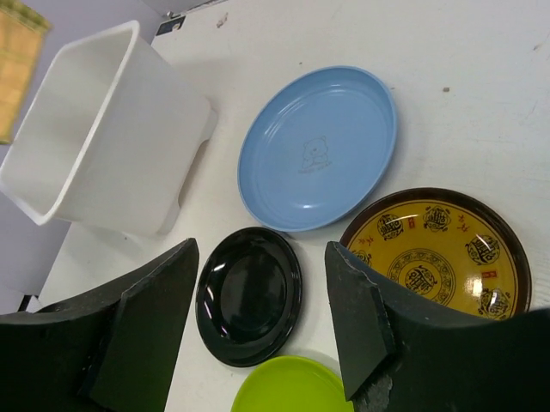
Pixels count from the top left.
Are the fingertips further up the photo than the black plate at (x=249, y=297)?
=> yes
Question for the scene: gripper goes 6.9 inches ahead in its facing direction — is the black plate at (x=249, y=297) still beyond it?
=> no
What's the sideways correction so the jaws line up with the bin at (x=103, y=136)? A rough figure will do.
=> 8 inches left
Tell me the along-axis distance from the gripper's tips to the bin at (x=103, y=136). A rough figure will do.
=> roughly 9 inches
